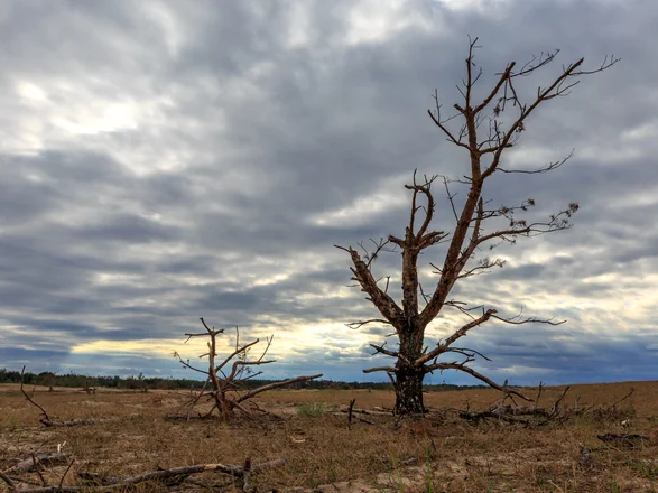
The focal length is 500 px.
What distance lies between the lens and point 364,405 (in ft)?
58.8

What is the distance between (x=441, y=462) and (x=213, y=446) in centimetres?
363

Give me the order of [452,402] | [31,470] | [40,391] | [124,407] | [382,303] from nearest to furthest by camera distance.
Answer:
1. [31,470]
2. [382,303]
3. [124,407]
4. [452,402]
5. [40,391]

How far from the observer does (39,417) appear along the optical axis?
1276cm

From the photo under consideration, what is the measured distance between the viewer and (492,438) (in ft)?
25.9

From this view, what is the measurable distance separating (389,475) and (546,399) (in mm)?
15793

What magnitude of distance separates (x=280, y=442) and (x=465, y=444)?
3.01 m

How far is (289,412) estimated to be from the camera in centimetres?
1441

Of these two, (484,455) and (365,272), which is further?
(365,272)

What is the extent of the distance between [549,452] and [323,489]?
3.49 m

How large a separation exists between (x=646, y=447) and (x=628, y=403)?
10.4 m

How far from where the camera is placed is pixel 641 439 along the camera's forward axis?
22.4 ft

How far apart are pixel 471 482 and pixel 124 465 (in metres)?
4.49

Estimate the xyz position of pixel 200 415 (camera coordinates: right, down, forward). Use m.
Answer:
(-3.19, 4.18, 12.36)

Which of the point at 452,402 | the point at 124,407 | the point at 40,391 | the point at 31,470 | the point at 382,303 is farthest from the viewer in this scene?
the point at 40,391

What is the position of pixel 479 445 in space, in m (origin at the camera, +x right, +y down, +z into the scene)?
(2.24, 2.97, 7.45)

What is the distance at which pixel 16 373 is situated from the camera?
1443 inches

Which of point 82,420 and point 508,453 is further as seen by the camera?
point 82,420

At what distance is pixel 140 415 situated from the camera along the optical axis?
12.8 meters

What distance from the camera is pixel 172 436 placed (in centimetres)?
942

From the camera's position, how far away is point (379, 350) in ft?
36.9

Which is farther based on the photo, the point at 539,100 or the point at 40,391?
the point at 40,391

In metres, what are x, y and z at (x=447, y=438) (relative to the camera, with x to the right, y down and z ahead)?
(1.93, 3.13, 8.13)
